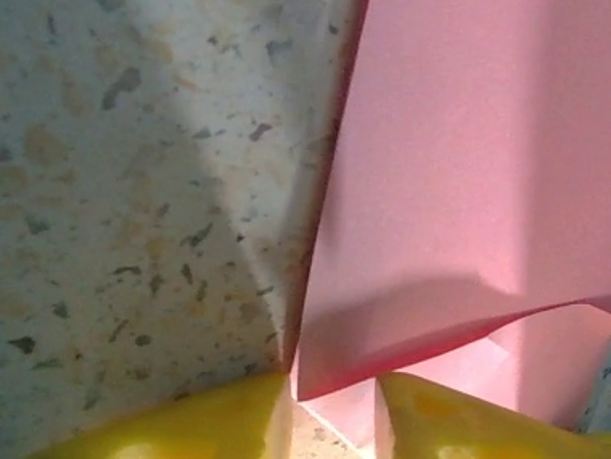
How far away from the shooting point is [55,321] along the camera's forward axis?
6.9 cm

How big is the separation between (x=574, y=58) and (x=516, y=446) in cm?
6.3

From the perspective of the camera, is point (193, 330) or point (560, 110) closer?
point (193, 330)

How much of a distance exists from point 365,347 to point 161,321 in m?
0.037

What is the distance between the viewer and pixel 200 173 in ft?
0.233

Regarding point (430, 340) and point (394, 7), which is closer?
point (394, 7)

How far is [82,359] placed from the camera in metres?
0.073

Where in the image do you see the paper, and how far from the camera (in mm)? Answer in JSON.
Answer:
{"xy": [563, 79], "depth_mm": 101}

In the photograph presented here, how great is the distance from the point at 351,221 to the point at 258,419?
0.094 ft

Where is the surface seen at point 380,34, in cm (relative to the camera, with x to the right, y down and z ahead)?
(0.9, -2.4, 7.6)

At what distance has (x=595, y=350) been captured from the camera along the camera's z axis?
15.3 centimetres

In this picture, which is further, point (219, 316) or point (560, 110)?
point (560, 110)

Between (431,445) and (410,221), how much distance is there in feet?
0.112

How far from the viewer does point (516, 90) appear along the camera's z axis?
96mm

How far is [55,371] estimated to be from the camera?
0.072 meters

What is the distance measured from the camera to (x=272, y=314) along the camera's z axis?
87 mm

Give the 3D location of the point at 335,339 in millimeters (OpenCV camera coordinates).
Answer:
(5, 16, 96)

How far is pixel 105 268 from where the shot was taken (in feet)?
0.229
